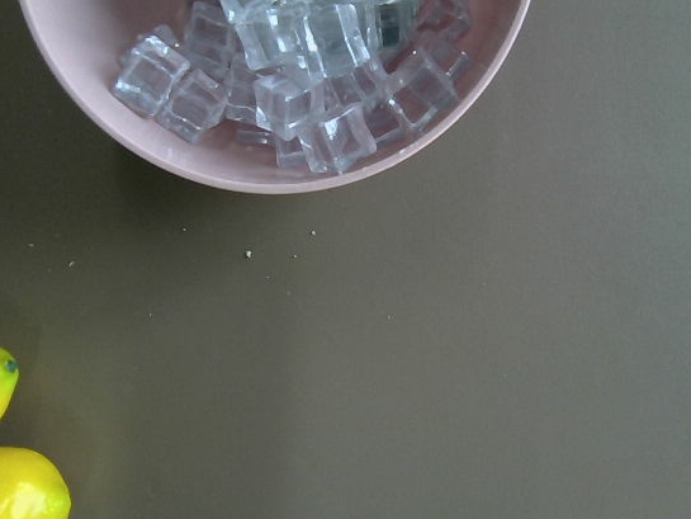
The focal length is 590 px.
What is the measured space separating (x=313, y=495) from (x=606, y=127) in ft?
0.851

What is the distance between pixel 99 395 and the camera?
33.8 cm

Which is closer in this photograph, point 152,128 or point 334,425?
point 152,128

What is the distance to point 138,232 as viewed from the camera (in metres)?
0.329

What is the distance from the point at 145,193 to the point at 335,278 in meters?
0.115

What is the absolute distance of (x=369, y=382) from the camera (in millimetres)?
328

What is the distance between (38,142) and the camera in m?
0.328

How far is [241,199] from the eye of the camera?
0.323 metres

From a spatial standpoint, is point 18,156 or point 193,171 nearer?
point 193,171

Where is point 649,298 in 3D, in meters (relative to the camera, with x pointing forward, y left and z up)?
(0.314, -0.166, -0.021)

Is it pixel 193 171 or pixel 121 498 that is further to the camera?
pixel 121 498

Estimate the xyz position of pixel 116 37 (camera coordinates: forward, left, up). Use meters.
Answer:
(0.265, 0.103, 0.100)

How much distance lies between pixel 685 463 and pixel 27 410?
370 mm

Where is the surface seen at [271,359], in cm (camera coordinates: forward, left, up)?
(33.1, 4.1, -5.6)

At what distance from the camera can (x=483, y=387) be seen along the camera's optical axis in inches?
12.77

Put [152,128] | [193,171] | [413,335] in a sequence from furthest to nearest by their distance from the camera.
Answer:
1. [413,335]
2. [152,128]
3. [193,171]

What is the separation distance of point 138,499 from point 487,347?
0.216m

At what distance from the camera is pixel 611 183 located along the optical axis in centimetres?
31.0

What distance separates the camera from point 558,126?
30.9cm

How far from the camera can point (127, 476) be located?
1.122ft

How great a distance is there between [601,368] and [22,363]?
323 millimetres

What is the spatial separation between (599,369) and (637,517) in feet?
0.284

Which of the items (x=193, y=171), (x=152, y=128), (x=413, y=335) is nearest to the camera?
(x=193, y=171)
